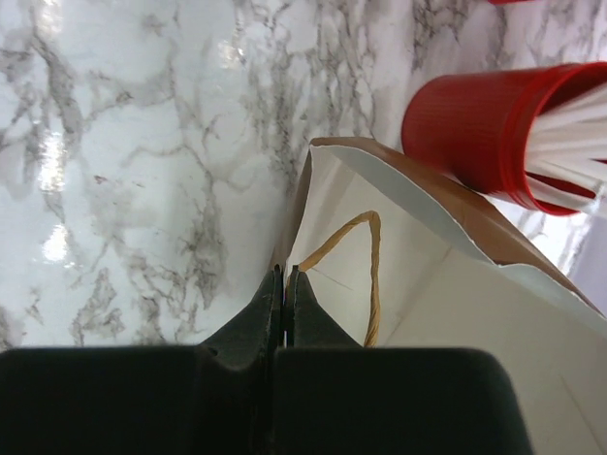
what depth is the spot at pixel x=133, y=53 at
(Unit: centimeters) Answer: 29.7
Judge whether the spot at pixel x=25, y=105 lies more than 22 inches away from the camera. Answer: No.
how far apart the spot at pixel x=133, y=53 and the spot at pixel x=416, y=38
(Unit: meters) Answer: 0.254
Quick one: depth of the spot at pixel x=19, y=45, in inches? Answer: 10.8
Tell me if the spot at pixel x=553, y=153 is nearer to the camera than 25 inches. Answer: Yes.
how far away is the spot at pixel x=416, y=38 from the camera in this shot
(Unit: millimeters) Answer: 362
